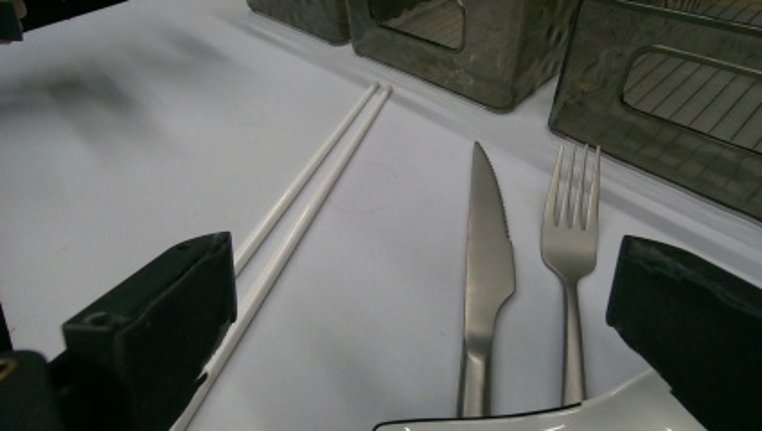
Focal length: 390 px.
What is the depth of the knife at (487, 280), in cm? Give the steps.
Real size ≈ 2.0 cm
Opposite edges: (467, 279), (515, 282)
Apparent size = sqrt((515 - 467)^2 + (282 - 279)^2) = 48 px
Distance from the camera = focal length * real size / apparent size = 390 * 2.0 / 48 = 16.2 cm
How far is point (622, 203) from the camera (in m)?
0.188
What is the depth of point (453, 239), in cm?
18.6
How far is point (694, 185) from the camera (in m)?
0.184
